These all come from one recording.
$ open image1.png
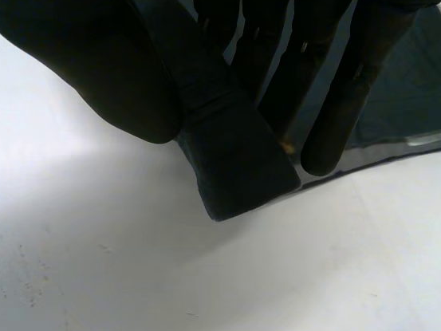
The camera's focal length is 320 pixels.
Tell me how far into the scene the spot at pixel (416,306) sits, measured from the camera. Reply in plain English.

24.2 centimeters, roughly.

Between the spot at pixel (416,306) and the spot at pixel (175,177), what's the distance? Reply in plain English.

Best guess: 21.1 centimeters.

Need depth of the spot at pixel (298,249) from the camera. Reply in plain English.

Close to 22.2 centimeters.

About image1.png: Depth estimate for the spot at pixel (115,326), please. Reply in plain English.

I'd say 17.2 centimeters.

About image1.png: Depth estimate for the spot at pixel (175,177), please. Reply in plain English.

It's roughly 20.9 centimeters from the lens.

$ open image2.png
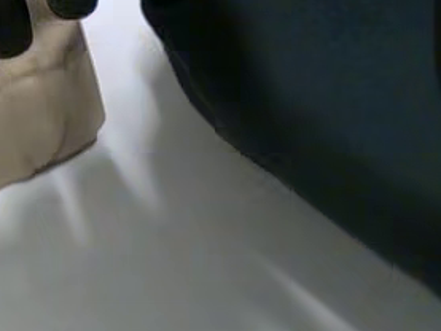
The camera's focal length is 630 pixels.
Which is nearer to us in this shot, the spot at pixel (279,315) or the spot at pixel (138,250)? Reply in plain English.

Going with the spot at pixel (279,315).

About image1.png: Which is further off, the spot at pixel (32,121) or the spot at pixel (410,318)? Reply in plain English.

It would be the spot at pixel (410,318).

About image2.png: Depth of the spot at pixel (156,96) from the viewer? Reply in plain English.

25.0 centimeters.

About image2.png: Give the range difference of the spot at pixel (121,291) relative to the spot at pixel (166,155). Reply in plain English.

My estimate is -4.6 centimeters.

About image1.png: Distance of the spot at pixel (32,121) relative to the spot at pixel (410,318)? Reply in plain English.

My estimate is 30.1 centimeters.

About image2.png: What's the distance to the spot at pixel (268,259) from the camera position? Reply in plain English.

Depth: 16.9 centimeters.

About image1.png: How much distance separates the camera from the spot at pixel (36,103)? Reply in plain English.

Close to 19.9 centimeters.

